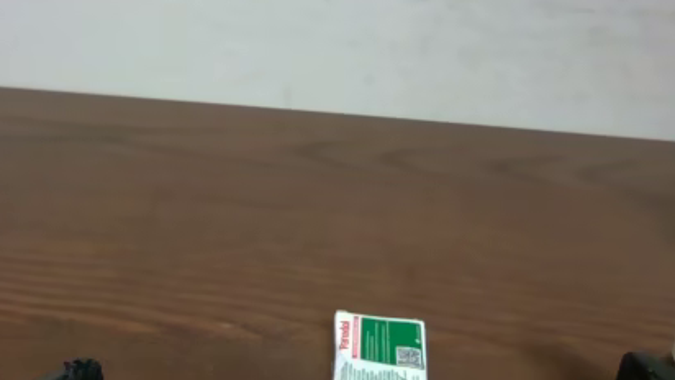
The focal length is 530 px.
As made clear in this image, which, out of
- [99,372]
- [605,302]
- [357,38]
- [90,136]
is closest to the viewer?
[99,372]

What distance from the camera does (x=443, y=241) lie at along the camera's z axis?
0.42m

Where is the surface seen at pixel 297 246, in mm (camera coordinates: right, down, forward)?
(-30, 43, 404)

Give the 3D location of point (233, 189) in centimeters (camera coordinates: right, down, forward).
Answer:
(-9.0, -0.1, 46.7)

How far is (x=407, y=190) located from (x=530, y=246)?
11.9cm

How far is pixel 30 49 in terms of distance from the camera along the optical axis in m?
0.61

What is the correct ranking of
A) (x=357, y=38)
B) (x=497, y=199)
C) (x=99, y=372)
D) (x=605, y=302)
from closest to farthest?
(x=99, y=372)
(x=605, y=302)
(x=497, y=199)
(x=357, y=38)

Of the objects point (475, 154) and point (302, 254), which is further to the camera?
point (475, 154)

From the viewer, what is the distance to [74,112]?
0.58m

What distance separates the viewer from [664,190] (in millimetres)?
520

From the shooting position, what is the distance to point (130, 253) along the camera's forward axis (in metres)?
0.39

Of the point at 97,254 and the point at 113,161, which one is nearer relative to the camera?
the point at 97,254

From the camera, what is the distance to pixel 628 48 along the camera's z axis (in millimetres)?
561

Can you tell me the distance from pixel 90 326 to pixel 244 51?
360 mm

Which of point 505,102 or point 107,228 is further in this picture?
point 505,102

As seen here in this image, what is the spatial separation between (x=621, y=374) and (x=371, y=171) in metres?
0.42

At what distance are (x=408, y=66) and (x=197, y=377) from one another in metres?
0.41

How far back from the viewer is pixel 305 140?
1.831 feet

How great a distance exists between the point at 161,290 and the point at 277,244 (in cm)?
9.1

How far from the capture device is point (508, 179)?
1.697 feet

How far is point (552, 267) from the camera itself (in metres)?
0.40

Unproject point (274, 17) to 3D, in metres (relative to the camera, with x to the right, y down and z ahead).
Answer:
(-0.067, -0.184, 0.570)

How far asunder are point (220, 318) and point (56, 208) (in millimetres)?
187
